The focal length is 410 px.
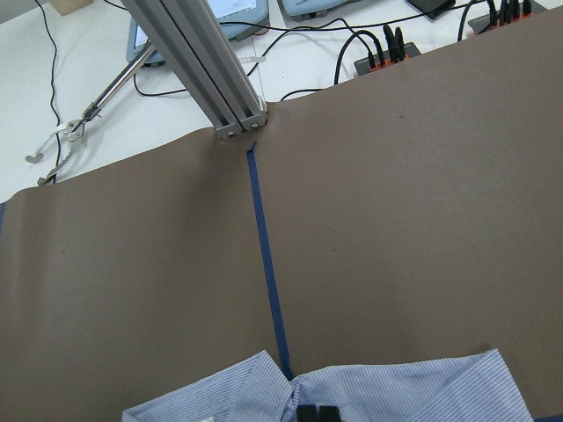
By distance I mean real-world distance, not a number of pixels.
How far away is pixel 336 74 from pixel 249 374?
1.263 feet

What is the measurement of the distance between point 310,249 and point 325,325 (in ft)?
0.266

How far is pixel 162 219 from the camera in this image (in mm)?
511

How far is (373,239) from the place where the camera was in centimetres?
41.8

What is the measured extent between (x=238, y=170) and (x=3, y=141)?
2.126 ft

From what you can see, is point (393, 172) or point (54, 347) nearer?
point (393, 172)

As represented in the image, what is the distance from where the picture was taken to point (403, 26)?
0.656 metres

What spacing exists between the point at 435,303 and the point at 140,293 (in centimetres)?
32.4

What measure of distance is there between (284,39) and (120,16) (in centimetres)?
44.0

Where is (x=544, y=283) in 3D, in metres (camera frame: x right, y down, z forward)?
(0.229, 0.065, 0.354)

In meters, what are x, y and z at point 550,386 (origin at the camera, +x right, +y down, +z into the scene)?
(0.214, 0.142, 0.324)

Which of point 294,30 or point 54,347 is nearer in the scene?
point 54,347

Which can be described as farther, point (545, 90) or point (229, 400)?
point (545, 90)

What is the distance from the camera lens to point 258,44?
0.742 meters

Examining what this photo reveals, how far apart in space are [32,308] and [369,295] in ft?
1.388

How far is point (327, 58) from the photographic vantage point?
676mm

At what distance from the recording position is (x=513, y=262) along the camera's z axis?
0.369m

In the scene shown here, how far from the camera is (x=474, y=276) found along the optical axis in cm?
37.4

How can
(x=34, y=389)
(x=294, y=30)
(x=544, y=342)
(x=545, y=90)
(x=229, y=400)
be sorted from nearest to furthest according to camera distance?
(x=544, y=342), (x=229, y=400), (x=545, y=90), (x=34, y=389), (x=294, y=30)

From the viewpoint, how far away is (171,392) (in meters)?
0.412

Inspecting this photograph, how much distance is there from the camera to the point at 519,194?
15.43 inches

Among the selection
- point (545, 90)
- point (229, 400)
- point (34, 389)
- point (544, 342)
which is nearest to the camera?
point (544, 342)

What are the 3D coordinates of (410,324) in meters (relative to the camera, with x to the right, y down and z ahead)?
(0.117, 0.106, 0.373)
